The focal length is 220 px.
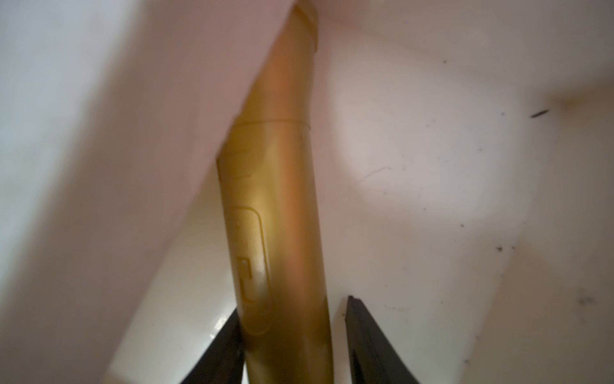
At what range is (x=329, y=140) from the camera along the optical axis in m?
0.099

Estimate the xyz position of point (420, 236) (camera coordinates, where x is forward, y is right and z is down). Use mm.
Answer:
(99, 57, 19)

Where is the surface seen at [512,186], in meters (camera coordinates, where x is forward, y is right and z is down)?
(0.093, 0.094, -0.002)

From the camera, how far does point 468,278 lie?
99 millimetres

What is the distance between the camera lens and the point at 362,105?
97 mm

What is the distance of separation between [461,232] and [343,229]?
52 millimetres

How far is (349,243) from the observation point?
0.103 m

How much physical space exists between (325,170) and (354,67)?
44 millimetres

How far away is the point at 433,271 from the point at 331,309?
0.168ft

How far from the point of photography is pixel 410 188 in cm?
9.8

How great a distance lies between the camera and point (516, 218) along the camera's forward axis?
9.4 cm

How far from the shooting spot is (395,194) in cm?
9.9

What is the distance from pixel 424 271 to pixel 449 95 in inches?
2.93

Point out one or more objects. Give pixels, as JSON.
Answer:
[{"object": "gold microphone", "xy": [282, 215]}]

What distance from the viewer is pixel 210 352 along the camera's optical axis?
67 millimetres
